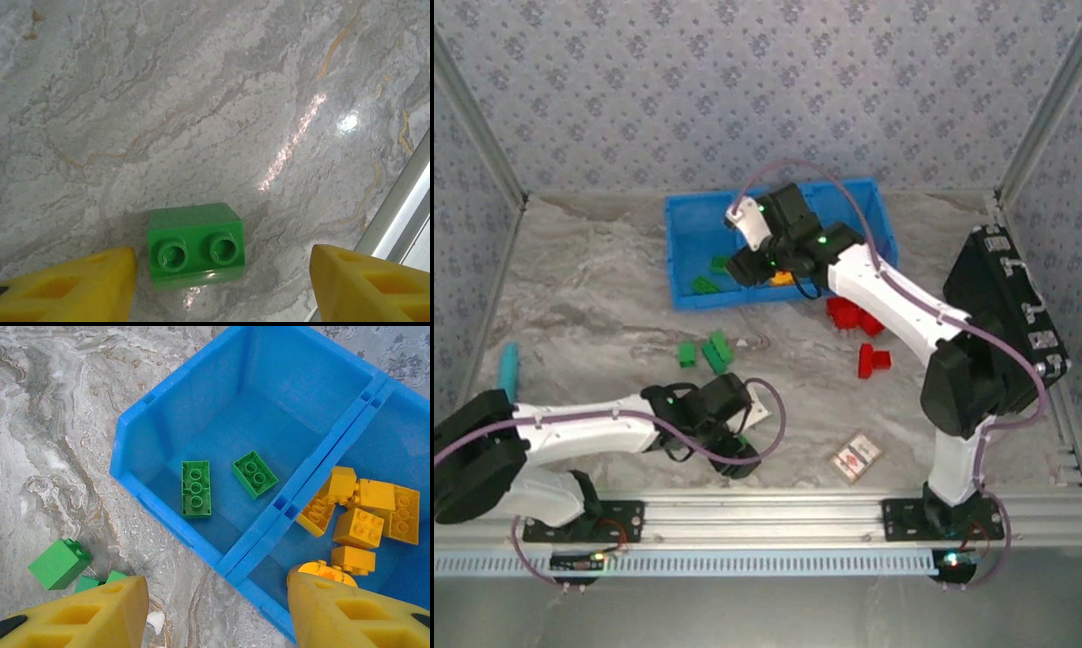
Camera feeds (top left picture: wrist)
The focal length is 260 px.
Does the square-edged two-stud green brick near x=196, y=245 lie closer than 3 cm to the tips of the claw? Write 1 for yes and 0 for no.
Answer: 1
